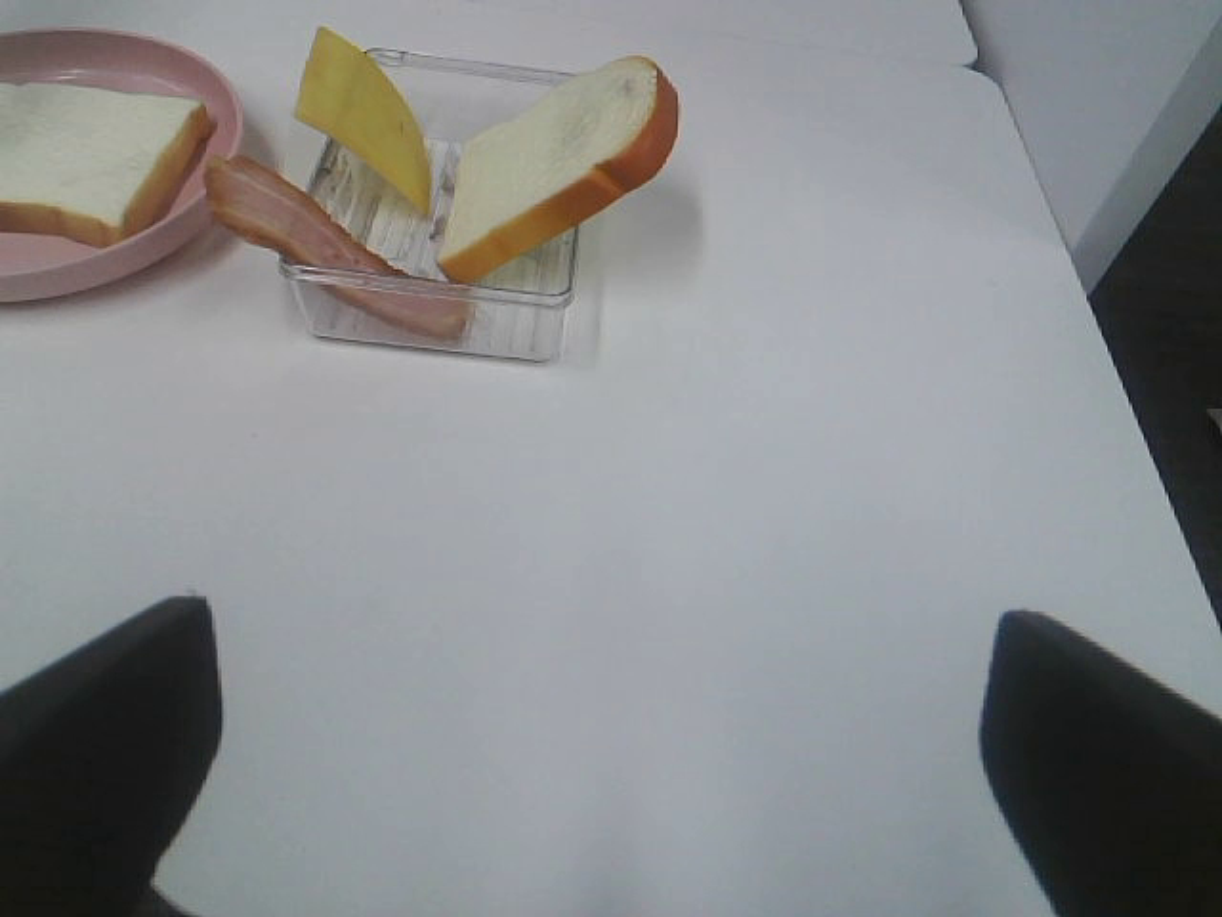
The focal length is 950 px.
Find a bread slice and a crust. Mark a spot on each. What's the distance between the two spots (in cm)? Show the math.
Bread slice: pixel (596, 138), depth: about 44.4 cm
Crust: pixel (621, 172), depth: about 42.8 cm
Difference in the image plane: about 2.3 cm
Depth difference = 44.4 - 42.8 = 1.6 cm
Total distance = sqrt(difference in the image plane^2 + depth difference^2) = sqrt(2.3^2 + 1.6^2) = 2.8 cm
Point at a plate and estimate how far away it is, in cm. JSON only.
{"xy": [41, 266], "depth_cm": 46.1}
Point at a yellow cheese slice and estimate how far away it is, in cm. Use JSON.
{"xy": [350, 100], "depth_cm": 49.1}
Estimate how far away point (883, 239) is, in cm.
53.8
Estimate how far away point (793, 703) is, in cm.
36.0
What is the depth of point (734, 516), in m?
0.413
